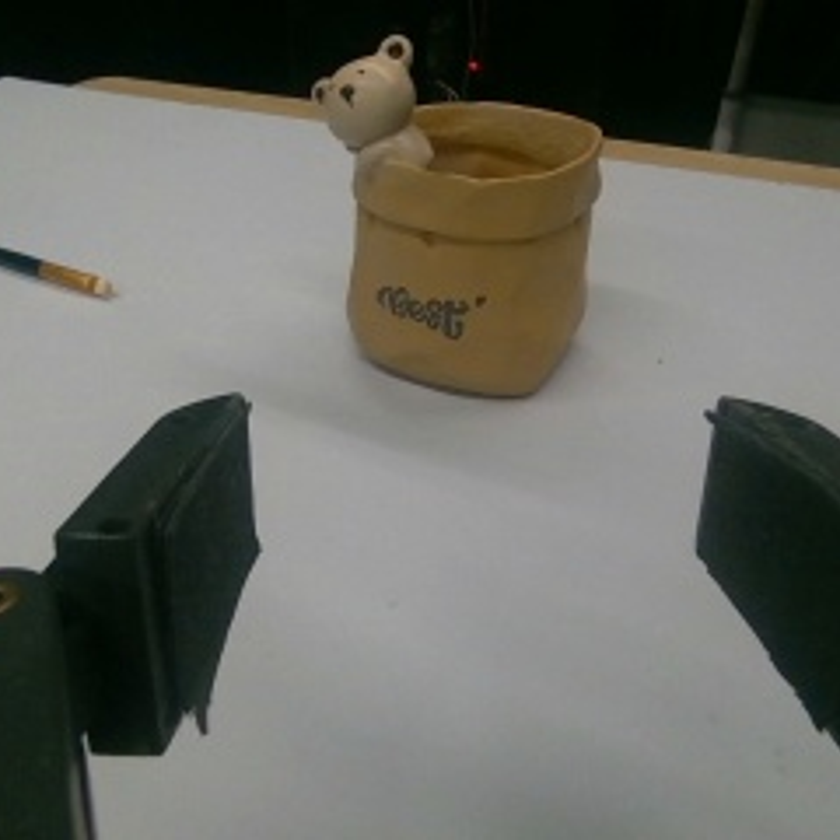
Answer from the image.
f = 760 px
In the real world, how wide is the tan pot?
I'd estimate 72 millimeters.

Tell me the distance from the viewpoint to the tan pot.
The tan pot sits about 231 millimeters away.

